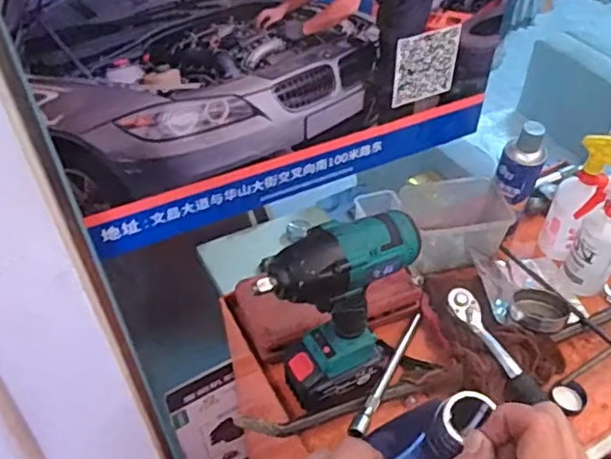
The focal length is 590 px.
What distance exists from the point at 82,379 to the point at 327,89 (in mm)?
492

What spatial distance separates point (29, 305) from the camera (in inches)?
26.03

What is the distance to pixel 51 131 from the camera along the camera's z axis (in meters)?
0.629

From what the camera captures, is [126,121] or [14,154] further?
[126,121]

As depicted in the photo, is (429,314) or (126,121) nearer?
(126,121)

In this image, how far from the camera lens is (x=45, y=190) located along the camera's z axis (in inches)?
24.23

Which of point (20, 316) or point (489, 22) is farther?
point (489, 22)

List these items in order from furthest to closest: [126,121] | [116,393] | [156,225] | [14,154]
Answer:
[116,393]
[156,225]
[126,121]
[14,154]

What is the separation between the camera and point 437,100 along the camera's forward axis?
34.20 inches

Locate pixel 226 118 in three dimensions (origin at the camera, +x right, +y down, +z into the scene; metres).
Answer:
(-0.092, -0.130, 0.720)

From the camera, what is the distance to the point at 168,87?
66.0 cm

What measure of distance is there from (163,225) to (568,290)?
1.984 ft

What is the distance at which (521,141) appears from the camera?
2.820ft

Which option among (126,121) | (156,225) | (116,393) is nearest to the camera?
(126,121)

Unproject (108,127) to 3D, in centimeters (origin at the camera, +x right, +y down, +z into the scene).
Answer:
(-21.0, -10.8, 66.3)

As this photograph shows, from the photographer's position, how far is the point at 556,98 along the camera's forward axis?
2008mm

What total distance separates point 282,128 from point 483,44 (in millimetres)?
316

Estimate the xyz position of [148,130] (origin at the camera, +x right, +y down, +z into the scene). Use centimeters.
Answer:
(-17.3, -10.9, 68.4)

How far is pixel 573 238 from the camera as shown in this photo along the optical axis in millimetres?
875

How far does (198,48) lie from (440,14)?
317 millimetres

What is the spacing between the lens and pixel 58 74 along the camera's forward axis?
602 mm

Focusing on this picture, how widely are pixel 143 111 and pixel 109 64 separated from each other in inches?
2.51

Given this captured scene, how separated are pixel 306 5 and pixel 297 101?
0.391 ft
